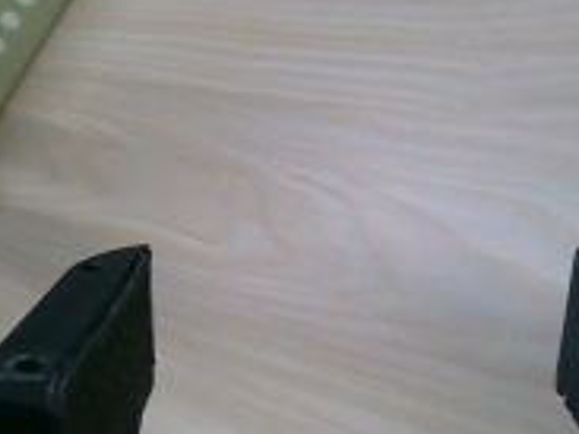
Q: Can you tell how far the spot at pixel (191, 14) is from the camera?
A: 313 mm
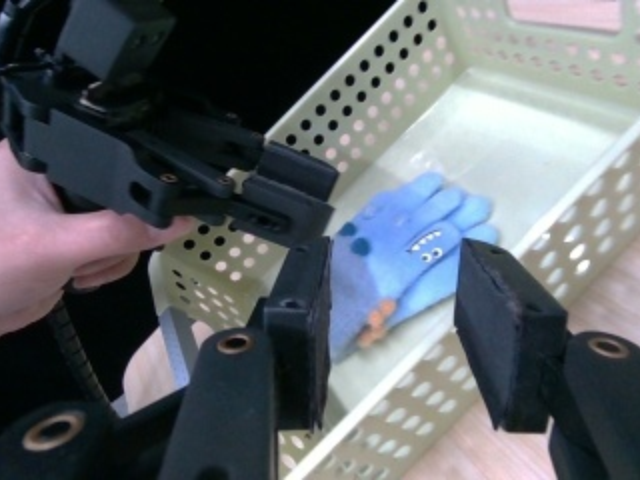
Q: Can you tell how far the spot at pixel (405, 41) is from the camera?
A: 315 mm
